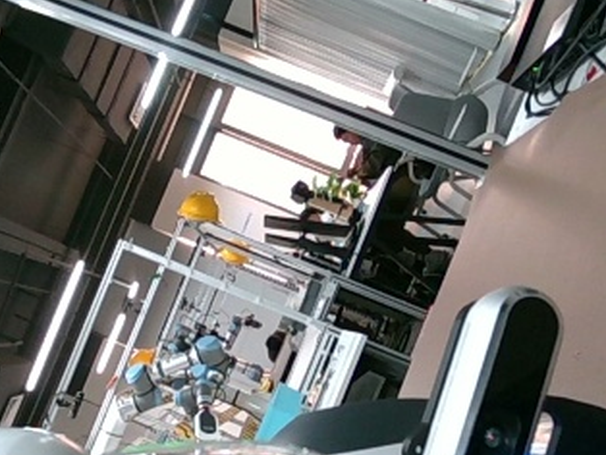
Looking through the camera, point [506, 280] is about nine hundred ninety-seven millimetres away.
The distance from the camera to point [579, 14] is one thousand sixty-six millimetres.
Judging by eye, point [574, 108] is one thousand twenty-five millimetres from the camera.
Point [454, 415] sits two hundred seven millimetres from the camera.
Between point [591, 315] and point [107, 18], the one closer to the camera is point [591, 315].
Point [585, 454] has a depth from the camera of two hundred twenty-seven millimetres.
